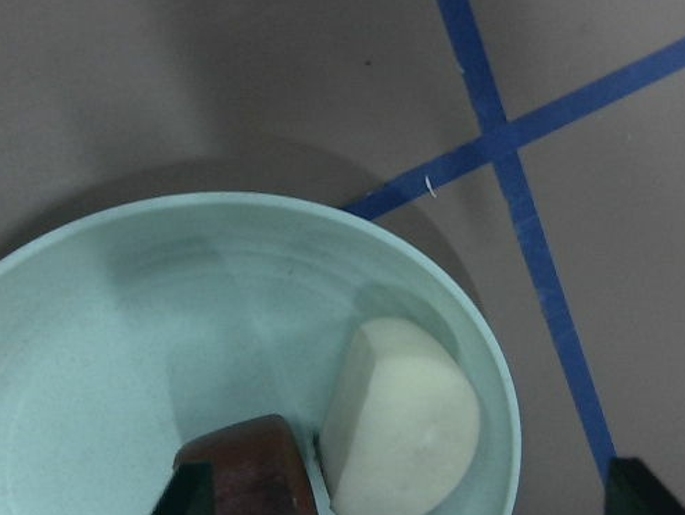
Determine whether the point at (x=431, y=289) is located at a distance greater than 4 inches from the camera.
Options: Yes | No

Yes

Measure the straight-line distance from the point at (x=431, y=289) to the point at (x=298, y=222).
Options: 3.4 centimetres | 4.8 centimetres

4.8 centimetres

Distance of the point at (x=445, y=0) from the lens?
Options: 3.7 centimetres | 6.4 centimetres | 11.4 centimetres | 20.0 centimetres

20.0 centimetres

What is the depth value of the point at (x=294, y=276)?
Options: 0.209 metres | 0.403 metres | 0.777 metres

0.209 metres

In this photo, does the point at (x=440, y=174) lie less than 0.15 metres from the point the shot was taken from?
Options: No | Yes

No

